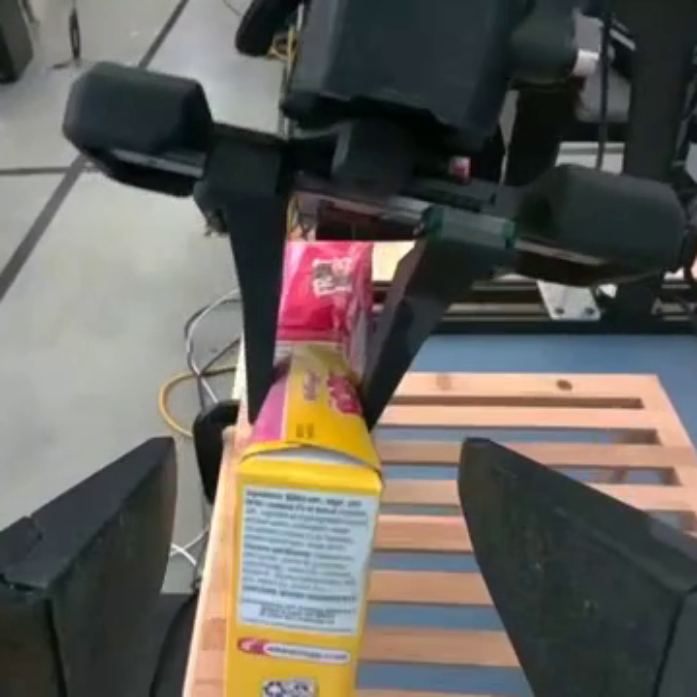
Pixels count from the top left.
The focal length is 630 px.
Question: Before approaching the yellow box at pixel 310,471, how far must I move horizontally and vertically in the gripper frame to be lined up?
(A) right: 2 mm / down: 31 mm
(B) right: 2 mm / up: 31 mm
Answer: A

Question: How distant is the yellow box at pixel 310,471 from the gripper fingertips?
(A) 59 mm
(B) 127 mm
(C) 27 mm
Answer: A

